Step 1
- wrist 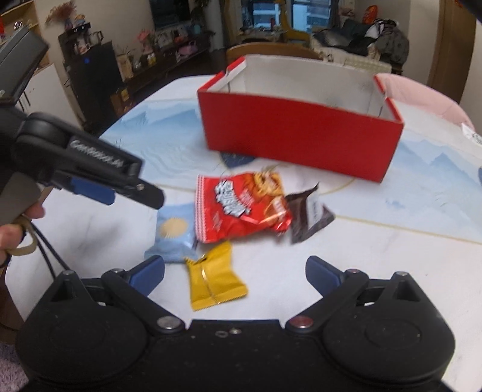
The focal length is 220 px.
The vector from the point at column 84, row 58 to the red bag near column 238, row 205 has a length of 2324 mm.
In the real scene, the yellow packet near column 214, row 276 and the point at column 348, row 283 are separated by 147 mm, point to point.
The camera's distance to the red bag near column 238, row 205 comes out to 247 mm.
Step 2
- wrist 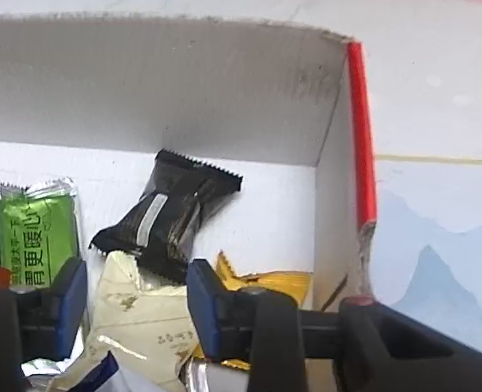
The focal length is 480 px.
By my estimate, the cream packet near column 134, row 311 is 202 mm from the camera.
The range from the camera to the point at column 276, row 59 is 229 mm.
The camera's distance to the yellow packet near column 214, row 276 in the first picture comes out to 204 mm.
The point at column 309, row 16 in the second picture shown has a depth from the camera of 376 mm.
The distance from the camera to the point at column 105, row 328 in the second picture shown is 193 mm.
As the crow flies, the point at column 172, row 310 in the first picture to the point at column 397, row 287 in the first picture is 199 mm.
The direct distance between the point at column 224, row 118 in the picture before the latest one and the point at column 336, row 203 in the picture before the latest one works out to 191 mm.
